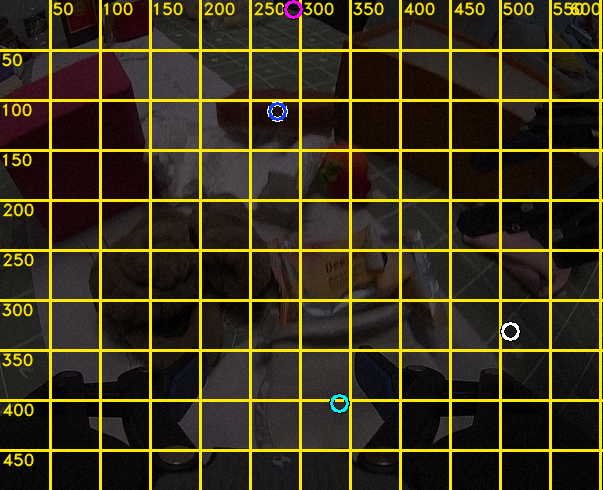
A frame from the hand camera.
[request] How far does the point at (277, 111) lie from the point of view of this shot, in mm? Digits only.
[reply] 324
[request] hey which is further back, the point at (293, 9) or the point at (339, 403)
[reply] point at (293, 9)
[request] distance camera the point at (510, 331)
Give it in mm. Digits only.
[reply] 253
